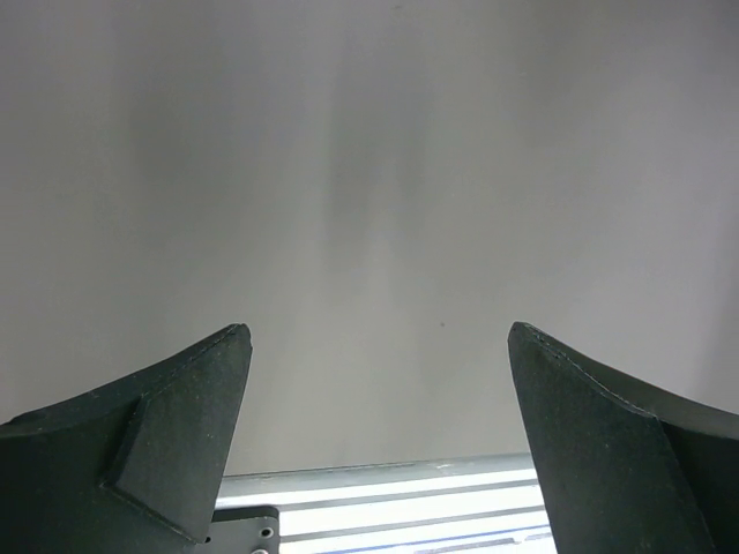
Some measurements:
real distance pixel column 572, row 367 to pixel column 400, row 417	23.8 centimeters.
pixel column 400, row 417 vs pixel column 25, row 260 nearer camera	Pixel column 25, row 260.
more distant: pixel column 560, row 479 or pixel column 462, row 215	Pixel column 462, row 215.
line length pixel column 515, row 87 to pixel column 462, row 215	8.1 centimeters.
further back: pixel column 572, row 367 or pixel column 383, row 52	Pixel column 383, row 52.
